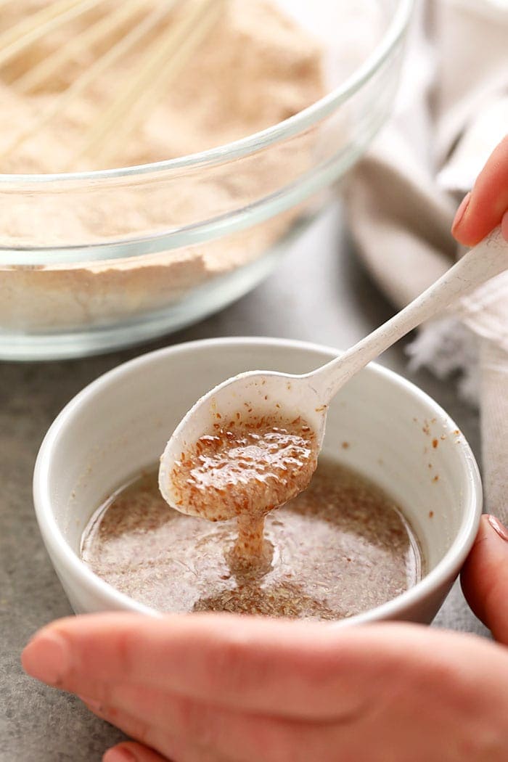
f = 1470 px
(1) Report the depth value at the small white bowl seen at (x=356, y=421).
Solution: about 373mm
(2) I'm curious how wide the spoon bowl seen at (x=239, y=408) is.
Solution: about 32mm
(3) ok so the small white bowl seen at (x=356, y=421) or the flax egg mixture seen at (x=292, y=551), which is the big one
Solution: the small white bowl
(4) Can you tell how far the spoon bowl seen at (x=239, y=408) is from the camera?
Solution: about 348mm
